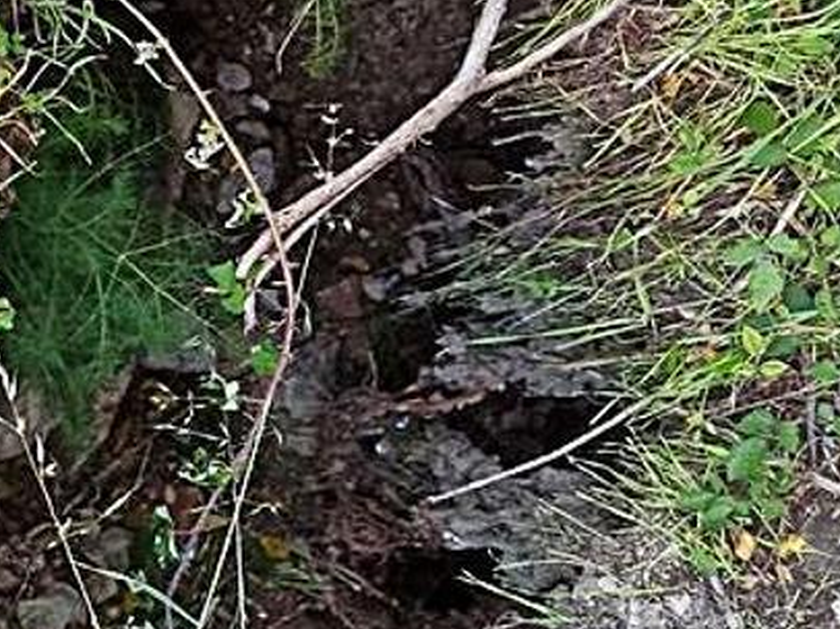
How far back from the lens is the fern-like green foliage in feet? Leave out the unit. 6.6
